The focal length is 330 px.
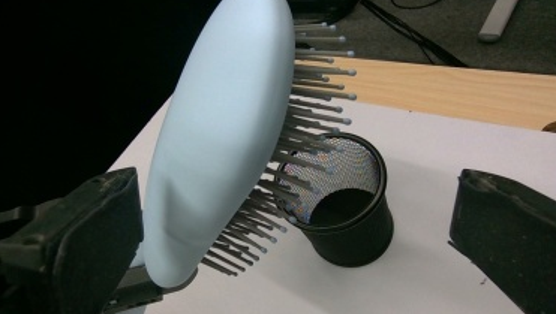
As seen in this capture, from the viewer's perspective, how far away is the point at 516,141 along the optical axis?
1.055ft

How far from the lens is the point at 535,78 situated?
1.242ft

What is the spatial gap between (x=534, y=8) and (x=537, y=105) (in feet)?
3.999

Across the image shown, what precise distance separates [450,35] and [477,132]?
1.177m

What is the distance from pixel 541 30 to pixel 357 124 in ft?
3.953

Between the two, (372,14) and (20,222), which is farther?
(372,14)

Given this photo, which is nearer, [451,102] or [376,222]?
[376,222]

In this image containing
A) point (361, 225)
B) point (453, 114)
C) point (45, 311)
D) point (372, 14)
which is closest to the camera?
point (45, 311)

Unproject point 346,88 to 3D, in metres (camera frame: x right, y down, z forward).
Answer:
(0.099, -0.098, 0.473)

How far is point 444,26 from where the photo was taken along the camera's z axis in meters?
1.352

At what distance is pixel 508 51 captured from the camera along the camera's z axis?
117.5cm

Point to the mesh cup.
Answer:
(346, 204)

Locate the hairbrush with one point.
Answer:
[227, 129]

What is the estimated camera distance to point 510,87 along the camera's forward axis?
0.383 meters

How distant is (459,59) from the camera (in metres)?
1.230

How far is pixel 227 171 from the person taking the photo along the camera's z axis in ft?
0.308

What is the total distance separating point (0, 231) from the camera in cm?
15.8

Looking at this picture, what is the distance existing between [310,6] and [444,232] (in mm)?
1549

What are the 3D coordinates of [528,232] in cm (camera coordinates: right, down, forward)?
(5.2, 1.6, 7.0)
